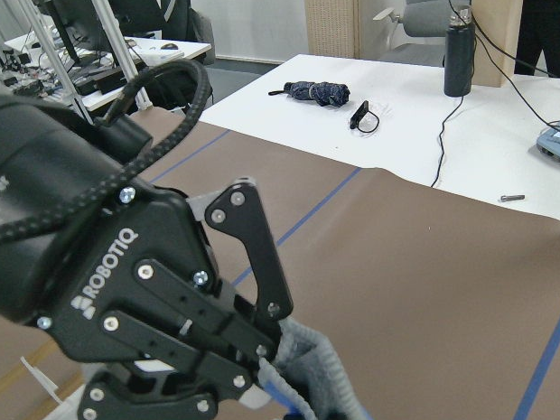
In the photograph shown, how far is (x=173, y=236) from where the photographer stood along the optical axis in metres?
0.177

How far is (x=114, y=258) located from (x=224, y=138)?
0.896 m

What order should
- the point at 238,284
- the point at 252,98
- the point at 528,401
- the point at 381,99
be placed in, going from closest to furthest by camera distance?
the point at 528,401, the point at 238,284, the point at 381,99, the point at 252,98

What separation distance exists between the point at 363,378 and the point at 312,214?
31.7 cm

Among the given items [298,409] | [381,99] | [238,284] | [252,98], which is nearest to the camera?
[298,409]

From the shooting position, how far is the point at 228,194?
0.181m

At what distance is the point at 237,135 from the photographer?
3.433 feet

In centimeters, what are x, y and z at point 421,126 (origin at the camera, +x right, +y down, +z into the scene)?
(36.6, -21.5, 108.2)

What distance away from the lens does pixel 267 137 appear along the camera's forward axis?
1212 mm

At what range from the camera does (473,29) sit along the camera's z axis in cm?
107.0

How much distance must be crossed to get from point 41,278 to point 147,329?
4.6 centimetres

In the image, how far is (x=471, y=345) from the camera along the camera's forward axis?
492 mm

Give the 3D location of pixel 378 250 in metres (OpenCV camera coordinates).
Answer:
(0.150, 0.062, 0.640)

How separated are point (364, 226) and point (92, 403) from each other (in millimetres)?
557

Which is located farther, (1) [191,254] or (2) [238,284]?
(2) [238,284]

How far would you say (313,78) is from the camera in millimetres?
1479

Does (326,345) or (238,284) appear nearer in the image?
(326,345)

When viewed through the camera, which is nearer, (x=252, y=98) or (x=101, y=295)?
(x=101, y=295)

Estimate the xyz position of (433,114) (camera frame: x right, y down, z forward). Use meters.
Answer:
(0.409, -0.256, 1.116)

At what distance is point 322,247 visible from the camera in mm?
672

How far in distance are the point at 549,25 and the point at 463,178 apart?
0.781 meters

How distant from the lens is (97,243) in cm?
17.1

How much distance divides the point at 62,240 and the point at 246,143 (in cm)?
85.7
